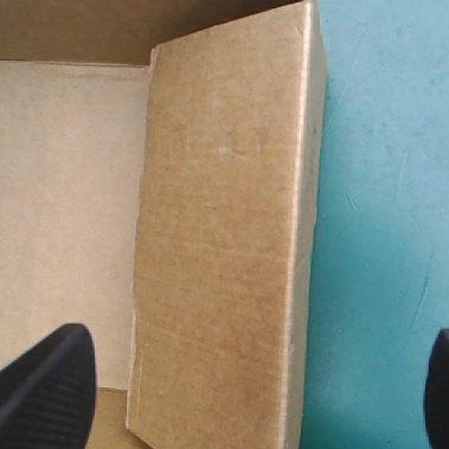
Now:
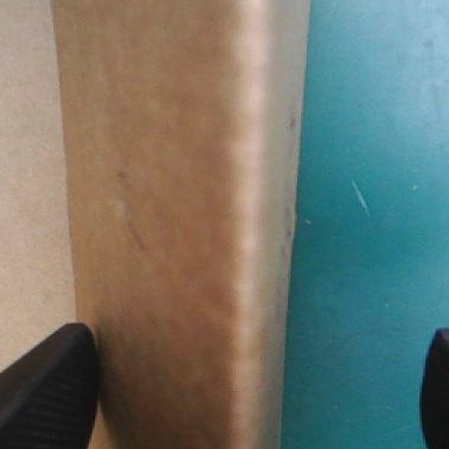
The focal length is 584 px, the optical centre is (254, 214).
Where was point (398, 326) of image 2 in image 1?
[375, 275]
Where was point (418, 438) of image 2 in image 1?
[389, 349]
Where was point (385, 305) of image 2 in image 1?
[367, 262]
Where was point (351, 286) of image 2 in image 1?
[348, 251]
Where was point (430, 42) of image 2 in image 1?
[385, 123]
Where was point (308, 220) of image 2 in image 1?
[325, 213]
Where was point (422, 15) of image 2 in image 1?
[380, 111]
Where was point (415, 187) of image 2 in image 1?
[381, 195]
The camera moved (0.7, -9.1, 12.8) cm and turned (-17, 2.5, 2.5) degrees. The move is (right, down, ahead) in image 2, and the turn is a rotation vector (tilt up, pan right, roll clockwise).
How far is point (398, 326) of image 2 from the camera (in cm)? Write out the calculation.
In image 1: (375, 275)
Lens distortion: small
Without the rotation = (375, 275) rotated by (17, -2.5, -2.5) degrees = (349, 95)
Parallax in y = 95 - 326 = -231 px
Pixels from centre = 95 - 214 = -119 px
Depth = (focal length * move down - pixels from centre * move ahead) / parallax = (584 * (-9.1) - (-119) * 12.8) / (-231) = (-5314.4 - (-1523.2)) / (-231) = -3791.2 / (-231) = 16.4 cm
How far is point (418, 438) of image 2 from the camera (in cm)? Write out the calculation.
In image 1: (389, 349)
Lens distortion: small
Without the rotation = (389, 349) rotated by (17, -2.5, -2.5) degrees = (361, 168)
Parallax in y = 168 - 438 = -270 px
Pixels from centre = 168 - 214 = -46 px
Depth = (focal length * move down - pixels from centre * move ahead) / parallax = (584 * (-9.1) - (-46) * 12.8) / (-270) = (-5314.4 - (-588.8)) / (-270) = -4725.6 / (-270) = 17.5 cm
